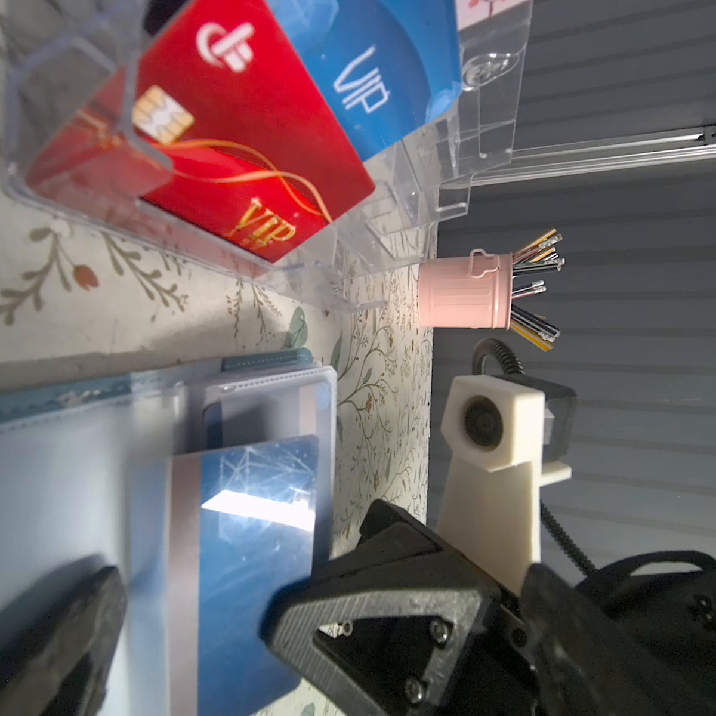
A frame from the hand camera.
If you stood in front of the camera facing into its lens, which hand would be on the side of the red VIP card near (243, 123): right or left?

right

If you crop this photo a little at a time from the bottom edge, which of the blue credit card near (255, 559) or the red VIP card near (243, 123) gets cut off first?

the blue credit card

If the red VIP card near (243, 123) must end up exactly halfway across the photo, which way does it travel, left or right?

right

